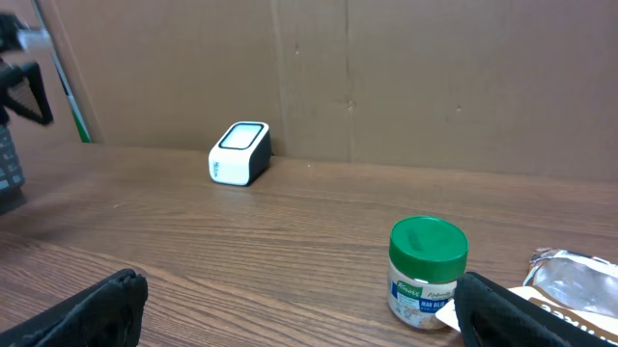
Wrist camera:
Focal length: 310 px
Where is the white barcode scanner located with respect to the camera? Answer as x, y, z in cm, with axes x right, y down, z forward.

(-12.2, -2.6, 56.8)

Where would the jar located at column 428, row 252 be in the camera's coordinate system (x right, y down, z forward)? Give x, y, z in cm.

(10.2, 6.7, 26.0)

